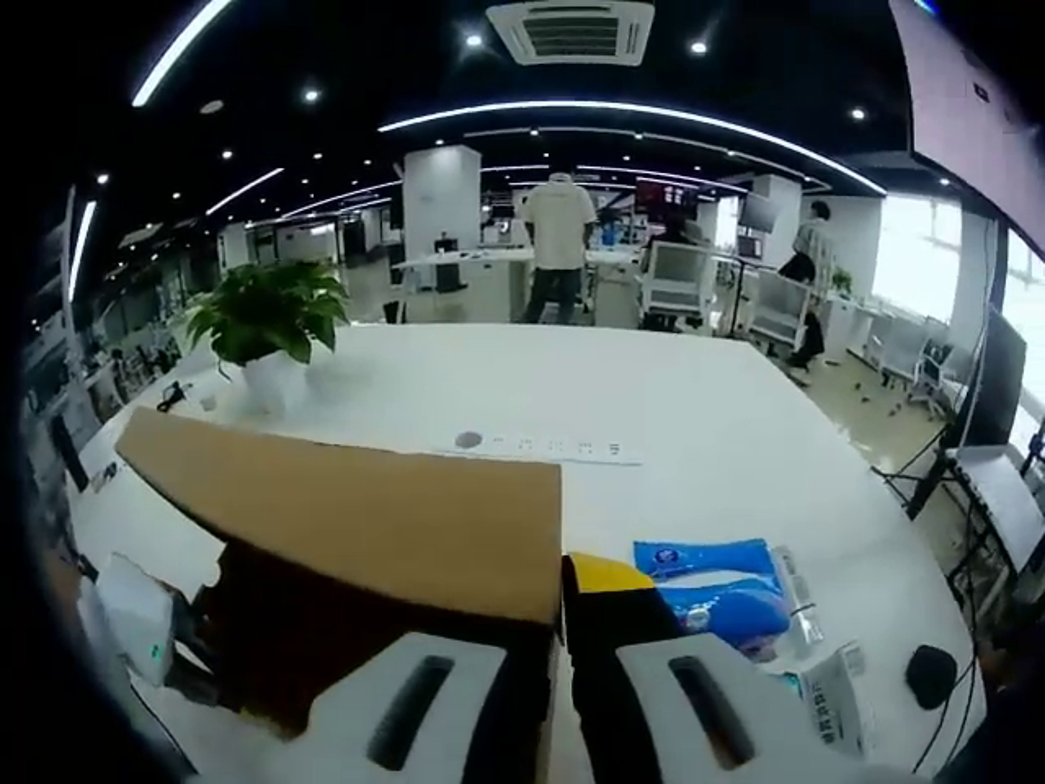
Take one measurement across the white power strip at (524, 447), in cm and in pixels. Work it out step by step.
Physical size ≈ 27.4 cm
Opposite edges: (448, 443), (637, 454)
Size in pixels = √((637 - 448)² + (454 - 443)²) = 189 px
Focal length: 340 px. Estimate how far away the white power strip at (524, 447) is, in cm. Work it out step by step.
Depth = focal length · physical size / size in pixels = 340 · 27.4 / 189 = 49.3 cm
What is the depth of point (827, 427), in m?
0.525
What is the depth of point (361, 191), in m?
4.709
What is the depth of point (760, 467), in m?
0.436
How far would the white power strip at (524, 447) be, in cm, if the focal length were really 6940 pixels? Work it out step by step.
Depth = focal length · physical size / size in pixels = 6940 · 27.4 / 189 = 1006.1 cm
